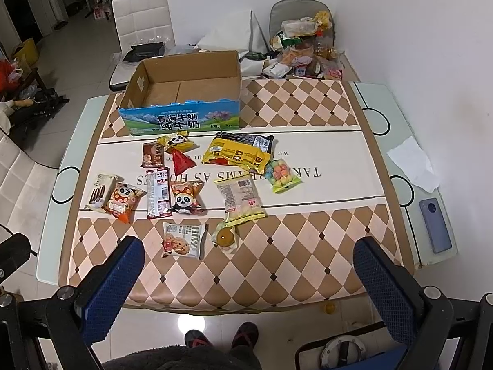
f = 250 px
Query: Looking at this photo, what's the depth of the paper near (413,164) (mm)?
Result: 637 millimeters
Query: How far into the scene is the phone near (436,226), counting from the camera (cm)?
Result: 52.8 centimeters
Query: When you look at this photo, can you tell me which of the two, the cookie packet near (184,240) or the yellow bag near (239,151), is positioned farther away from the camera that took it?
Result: the yellow bag
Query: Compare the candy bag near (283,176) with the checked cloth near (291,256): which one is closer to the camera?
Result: the checked cloth
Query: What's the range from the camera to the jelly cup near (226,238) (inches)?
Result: 20.3 inches
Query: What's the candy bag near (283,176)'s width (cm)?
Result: 6.2 centimeters
